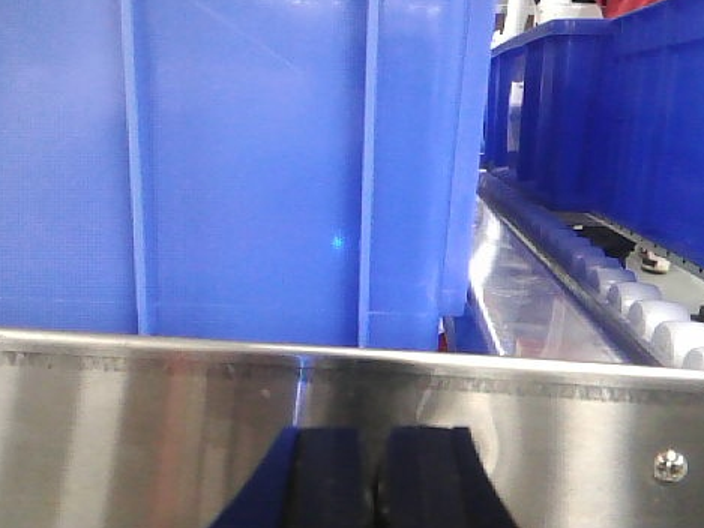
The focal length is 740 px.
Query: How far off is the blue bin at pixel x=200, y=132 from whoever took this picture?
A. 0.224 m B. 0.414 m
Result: A.
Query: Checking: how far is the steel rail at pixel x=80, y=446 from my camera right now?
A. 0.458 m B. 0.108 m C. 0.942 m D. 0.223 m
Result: D.
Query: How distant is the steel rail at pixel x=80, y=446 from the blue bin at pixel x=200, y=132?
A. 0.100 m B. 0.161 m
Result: A.
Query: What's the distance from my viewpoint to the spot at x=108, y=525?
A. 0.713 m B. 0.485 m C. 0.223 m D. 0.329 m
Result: C.
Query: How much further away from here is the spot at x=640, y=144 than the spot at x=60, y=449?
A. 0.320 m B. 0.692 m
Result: A.
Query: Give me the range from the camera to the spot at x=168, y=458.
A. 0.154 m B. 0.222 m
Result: B.
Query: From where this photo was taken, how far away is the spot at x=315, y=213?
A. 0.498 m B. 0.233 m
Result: B.
